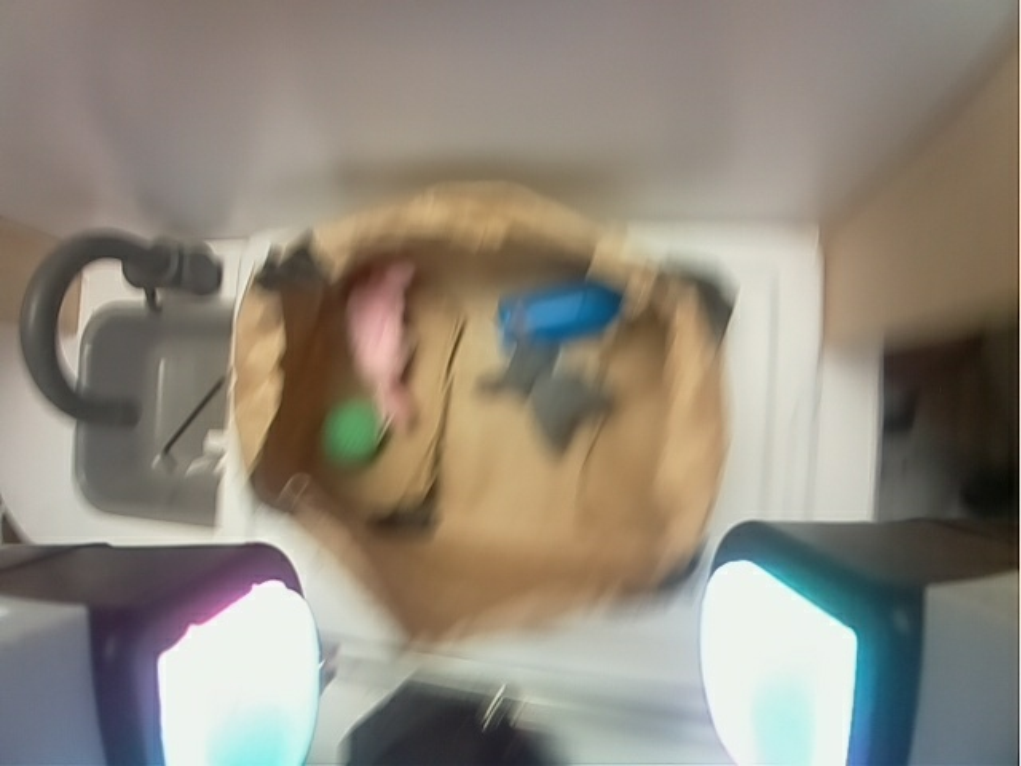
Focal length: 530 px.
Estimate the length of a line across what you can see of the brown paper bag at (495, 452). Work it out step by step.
Real span ~ 21.1 cm
Opposite edges: (418, 196), (546, 619)
Span in the image = sqrt((546 - 418)**2 + (619 - 196)**2) = 442 px
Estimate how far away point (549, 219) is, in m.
0.252
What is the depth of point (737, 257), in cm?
34.4
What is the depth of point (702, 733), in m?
0.307
